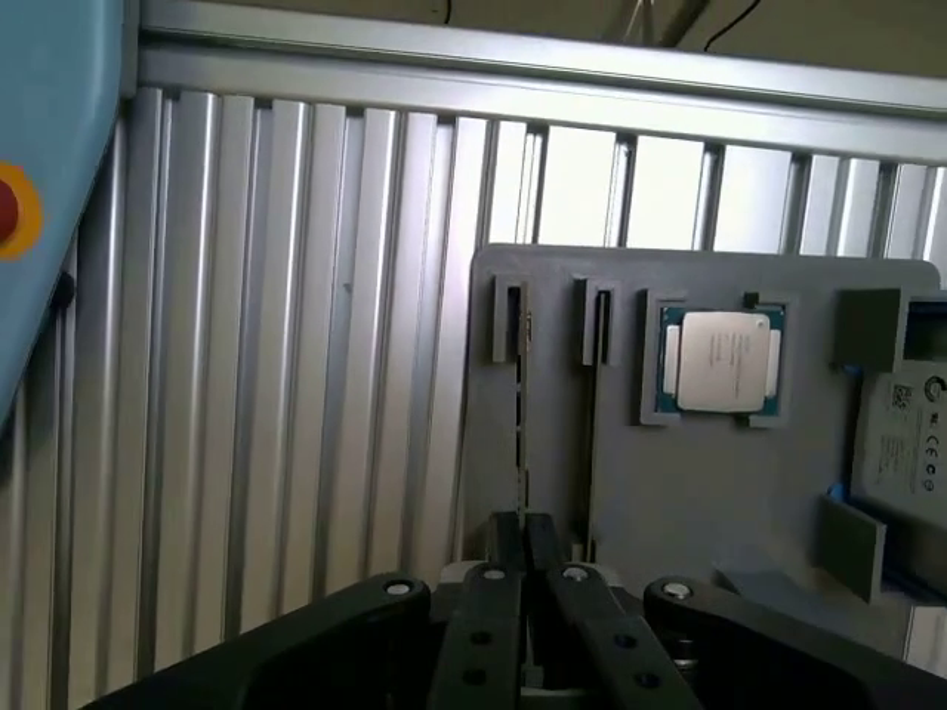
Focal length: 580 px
How far from the camera would you say the square silver processor is in inches?
Answer: 9.6
Hey, how wide's the square silver processor in inches?
Answer: 1.5
